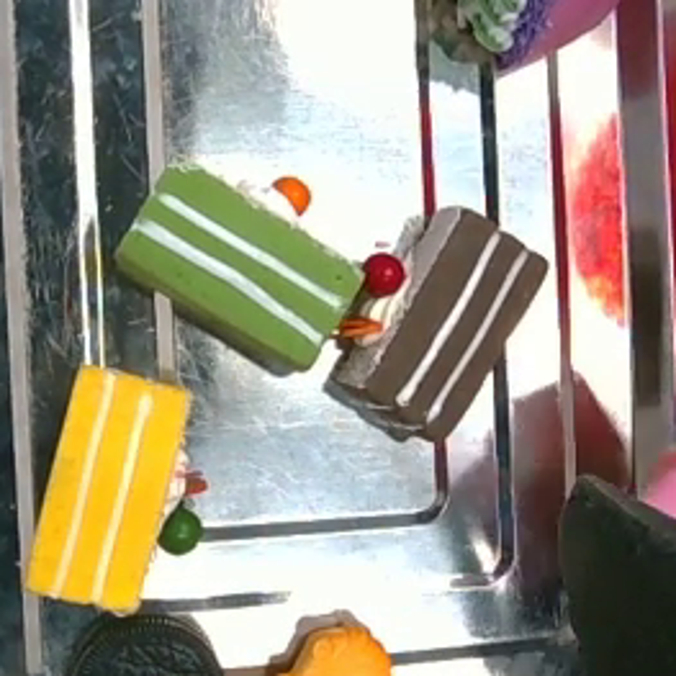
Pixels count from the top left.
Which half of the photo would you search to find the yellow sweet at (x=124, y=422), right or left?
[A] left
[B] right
A
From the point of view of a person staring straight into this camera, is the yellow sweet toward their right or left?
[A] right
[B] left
A
